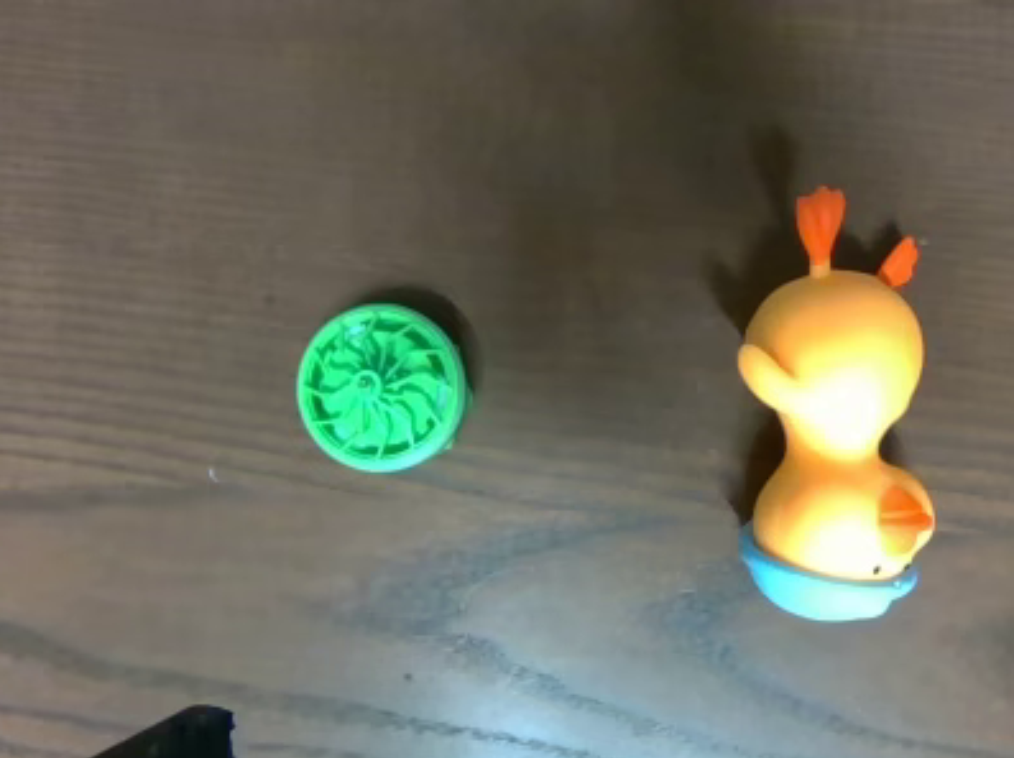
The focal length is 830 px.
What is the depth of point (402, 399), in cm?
25.4
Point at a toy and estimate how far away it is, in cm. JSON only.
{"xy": [839, 527], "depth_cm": 23.2}
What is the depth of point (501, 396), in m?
0.281
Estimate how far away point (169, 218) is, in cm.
27.9
